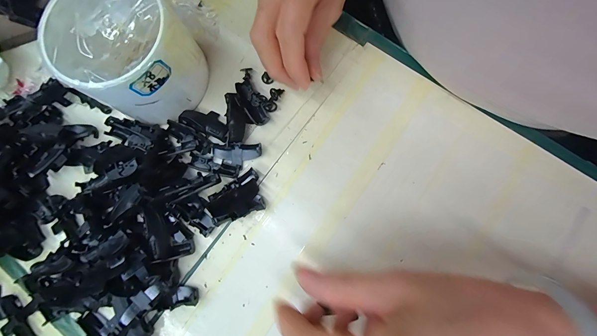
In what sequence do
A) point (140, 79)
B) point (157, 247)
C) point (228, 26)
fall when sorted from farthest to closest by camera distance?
point (228, 26)
point (157, 247)
point (140, 79)

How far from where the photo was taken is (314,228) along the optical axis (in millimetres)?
220

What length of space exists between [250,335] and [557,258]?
0.773ft

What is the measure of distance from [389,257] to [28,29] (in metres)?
0.38

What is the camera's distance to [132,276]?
201 mm

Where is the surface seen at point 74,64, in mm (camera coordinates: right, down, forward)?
(-144, -67, 181)

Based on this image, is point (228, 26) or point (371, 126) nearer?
point (371, 126)

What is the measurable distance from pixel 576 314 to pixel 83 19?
306 millimetres

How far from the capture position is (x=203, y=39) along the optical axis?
0.25 meters

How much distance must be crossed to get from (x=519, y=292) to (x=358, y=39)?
212 mm

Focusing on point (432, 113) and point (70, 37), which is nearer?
point (70, 37)

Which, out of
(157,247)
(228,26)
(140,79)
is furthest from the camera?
(228,26)

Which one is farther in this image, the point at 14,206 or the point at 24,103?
the point at 24,103

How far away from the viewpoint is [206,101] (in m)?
0.24

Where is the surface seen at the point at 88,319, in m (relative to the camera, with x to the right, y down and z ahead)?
(-0.160, 0.116, 0.215)

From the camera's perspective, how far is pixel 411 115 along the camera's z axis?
228 mm

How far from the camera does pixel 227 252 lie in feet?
0.73

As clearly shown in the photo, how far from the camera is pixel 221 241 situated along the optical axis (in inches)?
8.81

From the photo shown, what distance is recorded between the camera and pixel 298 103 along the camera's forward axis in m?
0.24

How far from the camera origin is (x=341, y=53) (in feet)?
0.80

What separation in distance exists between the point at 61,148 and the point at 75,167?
1.9 cm

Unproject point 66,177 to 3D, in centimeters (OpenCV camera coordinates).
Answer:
(-19.9, 0.8, 24.1)

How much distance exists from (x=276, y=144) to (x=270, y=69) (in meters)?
0.06
